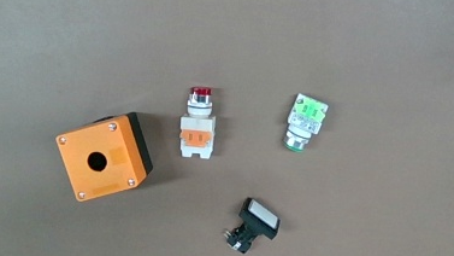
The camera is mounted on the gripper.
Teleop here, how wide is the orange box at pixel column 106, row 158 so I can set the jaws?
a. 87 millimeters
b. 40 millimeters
a

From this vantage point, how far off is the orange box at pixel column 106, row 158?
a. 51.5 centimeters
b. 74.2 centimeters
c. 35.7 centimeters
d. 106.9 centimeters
a

